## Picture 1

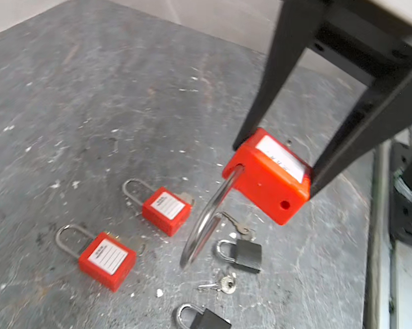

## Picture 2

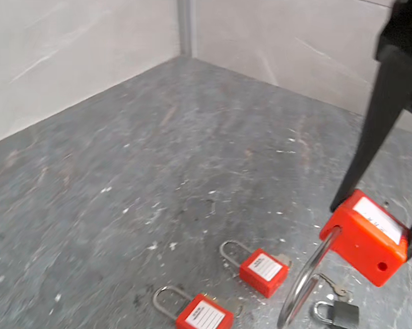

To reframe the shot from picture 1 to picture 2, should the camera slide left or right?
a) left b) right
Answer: a)
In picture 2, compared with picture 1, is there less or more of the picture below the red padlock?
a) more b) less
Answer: b)
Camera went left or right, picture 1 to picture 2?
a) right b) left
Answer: b)
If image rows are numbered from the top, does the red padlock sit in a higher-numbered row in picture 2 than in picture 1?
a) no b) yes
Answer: b)
